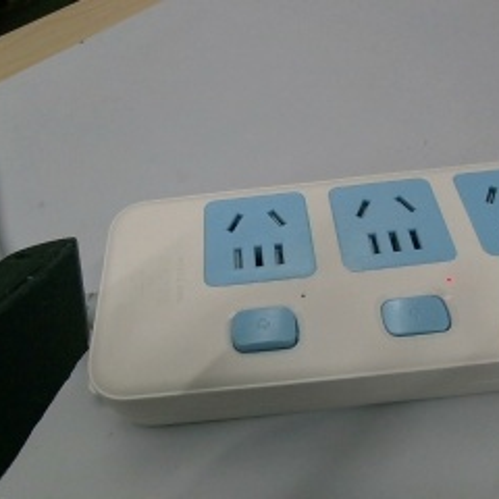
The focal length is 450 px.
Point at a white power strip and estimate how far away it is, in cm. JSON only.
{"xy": [306, 296], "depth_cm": 13.2}
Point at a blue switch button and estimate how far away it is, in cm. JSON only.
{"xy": [416, 314], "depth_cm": 12.5}
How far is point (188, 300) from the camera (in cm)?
13.5
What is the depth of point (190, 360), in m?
0.12
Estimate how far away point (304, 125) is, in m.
0.22
